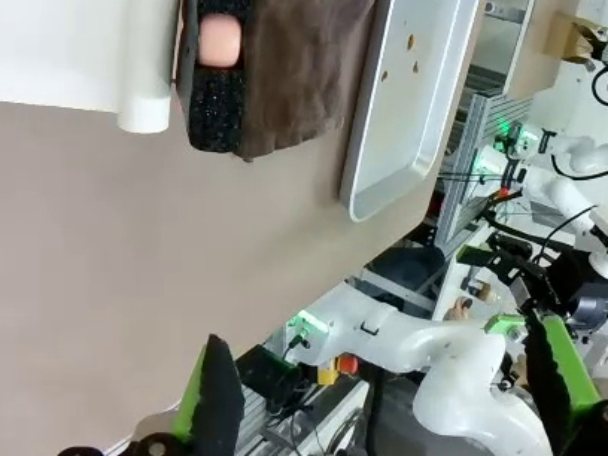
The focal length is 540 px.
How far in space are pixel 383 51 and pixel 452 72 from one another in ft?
0.800

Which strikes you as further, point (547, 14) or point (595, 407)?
point (547, 14)

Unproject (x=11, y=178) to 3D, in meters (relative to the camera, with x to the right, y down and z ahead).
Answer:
(-0.178, -0.028, 0.293)

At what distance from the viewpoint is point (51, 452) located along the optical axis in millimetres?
401

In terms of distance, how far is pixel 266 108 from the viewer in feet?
1.505

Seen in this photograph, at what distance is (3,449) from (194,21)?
0.355 meters

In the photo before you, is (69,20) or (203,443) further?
(69,20)

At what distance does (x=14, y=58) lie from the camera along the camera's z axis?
9.65 inches

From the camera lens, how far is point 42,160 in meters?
0.308

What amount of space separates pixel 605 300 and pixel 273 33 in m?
0.414

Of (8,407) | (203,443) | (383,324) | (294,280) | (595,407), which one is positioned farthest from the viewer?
(383,324)

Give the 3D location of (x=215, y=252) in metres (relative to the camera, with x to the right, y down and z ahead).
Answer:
(-0.085, 0.024, 0.509)

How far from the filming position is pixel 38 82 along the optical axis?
0.827ft

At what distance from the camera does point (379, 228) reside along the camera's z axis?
87.1 centimetres

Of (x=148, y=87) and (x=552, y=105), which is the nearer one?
(x=148, y=87)

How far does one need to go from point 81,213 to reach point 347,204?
389 millimetres

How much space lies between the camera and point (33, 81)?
0.825ft

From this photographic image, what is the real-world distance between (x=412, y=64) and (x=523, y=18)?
1290 mm

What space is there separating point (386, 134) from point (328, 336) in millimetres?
431

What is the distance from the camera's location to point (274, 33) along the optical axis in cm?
42.6

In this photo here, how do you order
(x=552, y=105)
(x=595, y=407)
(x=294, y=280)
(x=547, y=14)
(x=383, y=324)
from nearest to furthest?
1. (x=595, y=407)
2. (x=294, y=280)
3. (x=383, y=324)
4. (x=547, y=14)
5. (x=552, y=105)

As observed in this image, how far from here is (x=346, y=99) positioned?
60.5 centimetres

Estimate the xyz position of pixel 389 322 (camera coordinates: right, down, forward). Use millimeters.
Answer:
(155, 176, 975)
